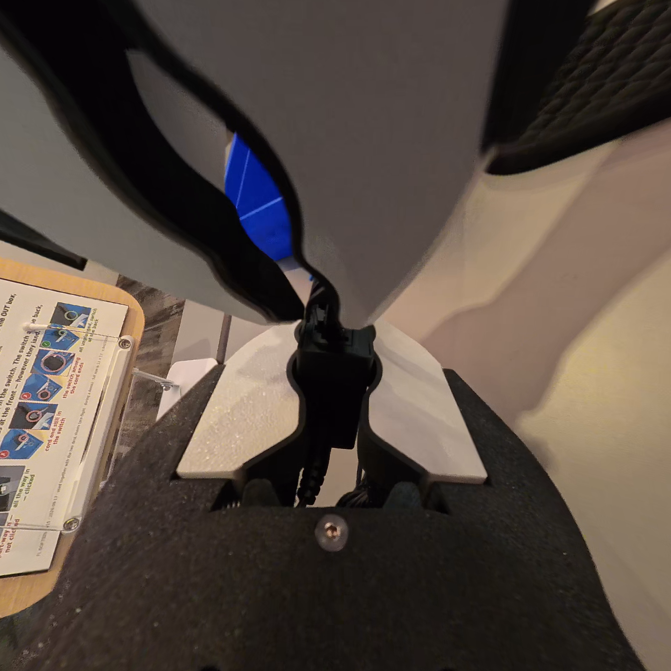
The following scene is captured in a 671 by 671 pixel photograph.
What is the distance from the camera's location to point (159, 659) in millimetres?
37

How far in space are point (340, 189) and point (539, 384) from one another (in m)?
0.24

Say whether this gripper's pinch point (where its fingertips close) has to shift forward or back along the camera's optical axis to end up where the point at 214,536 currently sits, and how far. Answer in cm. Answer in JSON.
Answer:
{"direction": "back", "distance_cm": 9.6}

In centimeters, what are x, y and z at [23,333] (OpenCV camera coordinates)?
(-33.9, -0.2, 30.5)

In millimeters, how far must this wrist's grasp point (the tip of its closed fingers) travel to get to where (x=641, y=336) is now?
206

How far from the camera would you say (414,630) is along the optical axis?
3.9cm

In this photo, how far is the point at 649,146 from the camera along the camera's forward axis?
0.21m

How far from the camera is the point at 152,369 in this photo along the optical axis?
7.350 feet

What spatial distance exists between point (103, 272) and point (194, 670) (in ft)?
14.57

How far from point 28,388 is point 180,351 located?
251 millimetres

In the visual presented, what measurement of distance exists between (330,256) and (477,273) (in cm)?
25.4

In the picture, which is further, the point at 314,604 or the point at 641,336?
the point at 641,336

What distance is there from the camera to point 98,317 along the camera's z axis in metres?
0.34

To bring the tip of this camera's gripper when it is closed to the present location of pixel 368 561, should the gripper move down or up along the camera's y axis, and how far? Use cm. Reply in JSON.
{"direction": "down", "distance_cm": 4.5}

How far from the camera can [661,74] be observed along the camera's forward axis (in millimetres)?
200

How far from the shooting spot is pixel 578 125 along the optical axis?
224 millimetres

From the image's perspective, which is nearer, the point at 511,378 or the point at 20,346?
the point at 511,378

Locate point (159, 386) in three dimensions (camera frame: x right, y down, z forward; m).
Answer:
(-1.318, 0.383, 2.105)

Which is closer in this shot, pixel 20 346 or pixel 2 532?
pixel 2 532

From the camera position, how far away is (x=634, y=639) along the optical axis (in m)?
0.15

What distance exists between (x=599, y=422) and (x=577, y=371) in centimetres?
3.4

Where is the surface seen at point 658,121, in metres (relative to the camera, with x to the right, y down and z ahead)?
(0.242, -0.160, 0.211)

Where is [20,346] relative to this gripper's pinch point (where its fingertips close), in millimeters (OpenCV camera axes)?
(-337, 20, 158)

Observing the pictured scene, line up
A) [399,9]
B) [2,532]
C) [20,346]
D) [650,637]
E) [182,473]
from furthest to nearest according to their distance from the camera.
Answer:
[20,346] > [2,532] > [650,637] > [182,473] > [399,9]

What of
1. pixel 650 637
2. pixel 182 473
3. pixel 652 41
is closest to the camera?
pixel 182 473

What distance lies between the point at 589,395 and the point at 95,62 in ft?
0.87

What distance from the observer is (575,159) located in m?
0.24
